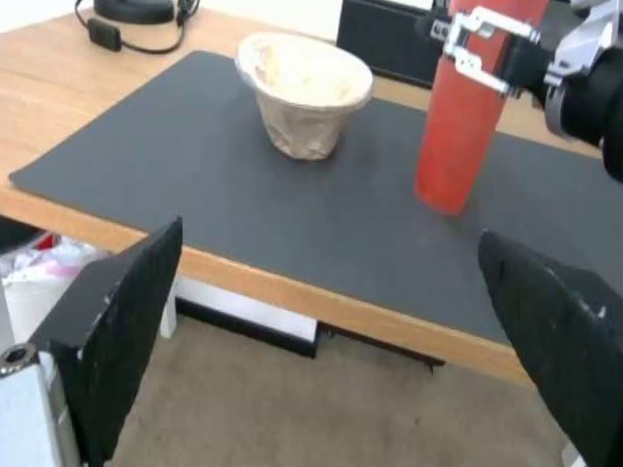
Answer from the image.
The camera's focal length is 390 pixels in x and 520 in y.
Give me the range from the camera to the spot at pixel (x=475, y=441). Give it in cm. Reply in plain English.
It's 138.4 centimeters away.
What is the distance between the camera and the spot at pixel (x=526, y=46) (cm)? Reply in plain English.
29.2 centimeters or so.
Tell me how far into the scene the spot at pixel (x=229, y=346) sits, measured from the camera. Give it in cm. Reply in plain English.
Roughly 147.0 centimeters from the viewpoint.
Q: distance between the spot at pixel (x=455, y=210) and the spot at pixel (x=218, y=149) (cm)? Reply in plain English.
Straight line: 26.7 centimeters.
